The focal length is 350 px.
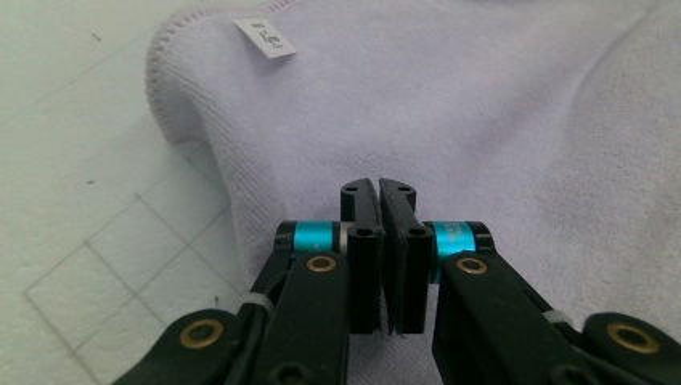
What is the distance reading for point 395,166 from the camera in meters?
0.124

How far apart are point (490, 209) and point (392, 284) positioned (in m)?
0.058

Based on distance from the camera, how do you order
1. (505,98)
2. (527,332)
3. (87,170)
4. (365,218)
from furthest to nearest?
(505,98) → (87,170) → (365,218) → (527,332)

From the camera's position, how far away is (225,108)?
0.291 ft

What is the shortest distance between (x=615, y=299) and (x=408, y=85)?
0.103m

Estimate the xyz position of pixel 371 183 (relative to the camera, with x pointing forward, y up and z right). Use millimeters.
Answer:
(99, 3, 9)

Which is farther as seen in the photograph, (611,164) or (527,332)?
(611,164)

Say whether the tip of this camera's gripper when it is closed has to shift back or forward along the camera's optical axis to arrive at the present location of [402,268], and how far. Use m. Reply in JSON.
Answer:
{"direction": "back", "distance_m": 0.037}

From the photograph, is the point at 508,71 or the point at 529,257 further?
the point at 508,71

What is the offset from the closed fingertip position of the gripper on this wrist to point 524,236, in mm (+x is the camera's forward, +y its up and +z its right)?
(5, -8, 53)

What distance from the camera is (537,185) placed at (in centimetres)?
12.7

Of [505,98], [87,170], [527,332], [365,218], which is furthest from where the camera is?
[505,98]

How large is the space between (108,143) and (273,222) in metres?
0.074

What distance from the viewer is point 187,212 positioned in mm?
112

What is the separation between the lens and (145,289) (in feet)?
0.334

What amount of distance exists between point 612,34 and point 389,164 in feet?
0.437

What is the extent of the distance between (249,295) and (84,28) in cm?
14.2

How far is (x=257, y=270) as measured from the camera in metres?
0.086

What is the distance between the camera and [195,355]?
5.2cm

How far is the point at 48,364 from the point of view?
92 mm

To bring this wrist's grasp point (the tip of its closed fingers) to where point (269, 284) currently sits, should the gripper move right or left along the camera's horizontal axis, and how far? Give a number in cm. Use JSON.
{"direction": "left", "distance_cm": 2.4}

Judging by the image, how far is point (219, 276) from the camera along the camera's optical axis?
0.341 ft

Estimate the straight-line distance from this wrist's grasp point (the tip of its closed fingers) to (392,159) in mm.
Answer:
24

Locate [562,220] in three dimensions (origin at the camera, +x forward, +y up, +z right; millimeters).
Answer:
(122, -10, 78)

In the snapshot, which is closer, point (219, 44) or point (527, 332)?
point (527, 332)

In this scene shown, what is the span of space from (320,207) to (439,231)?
0.034 metres

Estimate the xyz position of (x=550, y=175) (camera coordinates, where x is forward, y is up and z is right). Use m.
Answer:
(0.129, 0.006, 0.078)
